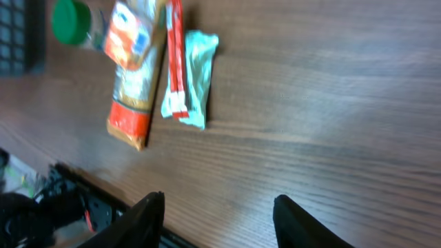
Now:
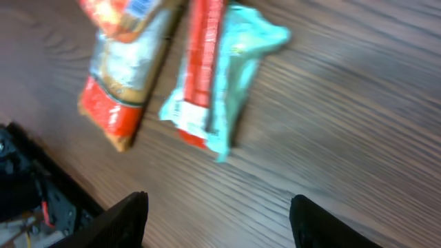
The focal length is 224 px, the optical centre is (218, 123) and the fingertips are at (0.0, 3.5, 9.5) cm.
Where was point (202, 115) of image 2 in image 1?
[184, 99]
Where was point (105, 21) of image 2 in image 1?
[120, 59]
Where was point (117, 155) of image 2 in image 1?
[137, 157]
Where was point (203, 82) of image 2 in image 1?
[180, 78]
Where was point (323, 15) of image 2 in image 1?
[240, 27]
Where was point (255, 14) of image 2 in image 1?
[200, 34]
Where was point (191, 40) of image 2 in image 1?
[169, 58]
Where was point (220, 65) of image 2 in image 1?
[187, 66]
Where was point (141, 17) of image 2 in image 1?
[141, 53]
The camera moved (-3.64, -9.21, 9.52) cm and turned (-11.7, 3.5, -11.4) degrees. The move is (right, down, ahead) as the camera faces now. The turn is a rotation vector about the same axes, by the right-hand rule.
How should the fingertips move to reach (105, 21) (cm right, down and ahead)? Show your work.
In image 1: (120, 59)
Lens distortion: small
Corrected for the turn = (120, 59) rotated by (11.7, -3.5, 11.4) degrees = (114, -20)
Parallax in y = -20 - 21 = -41 px
Pixels from centre = -20 - 123 = -143 px
Depth = (focal length * move down - pixels from centre * move ahead) / parallax = (224 * (-9.21) - (-143) * 9.52) / (-41) = (-2063.04 - (-1361.36)) / (-41) = -701.68 / (-41) = 17.1 cm
Right of the camera = (x - centre x) * depth / focal length = (105 - 218) * 17.1 / 224 = -8.6 cm
Down from the camera = (y - centre y) * depth / focal length = (21 - 123) * 17.1 / 224 = -7.8 cm
From the fingertips = (right, down, depth) - fingertips = (-8.6, -7.8, 17.1) - (0.0, 3.5, 9.5) = (-8.6, -11.3, 7.6) cm
Would closing now pinch that exact spot? no
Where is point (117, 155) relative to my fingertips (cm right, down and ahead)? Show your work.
In image 1: (137, 157)
Lens distortion: small
Corrected for the turn = (137, 157) rotated by (11.7, -3.5, 11.4) degrees = (121, 93)
Parallax in y = 93 - 155 = -62 px
Pixels from centre = 93 - 123 = -30 px
Depth = (focal length * move down - pixels from centre * move ahead) / parallax = (224 * (-9.21) - (-30) * 9.52) / (-62) = (-2063.04 - (-285.6)) / (-62) = -1777.44 / (-62) = 28.7 cm
Right of the camera = (x - centre x) * depth / focal length = (117 - 218) * 28.7 / 224 = -12.9 cm
Down from the camera = (y - centre y) * depth / focal length = (155 - 123) * 28.7 / 224 = 4.1 cm
From the fingertips = (right, down, depth) - fingertips = (-12.9, 4.1, 28.7) - (0.0, 3.5, 9.5) = (-12.9, 0.6, 19.2) cm
Would closing now pinch that exact spot? no
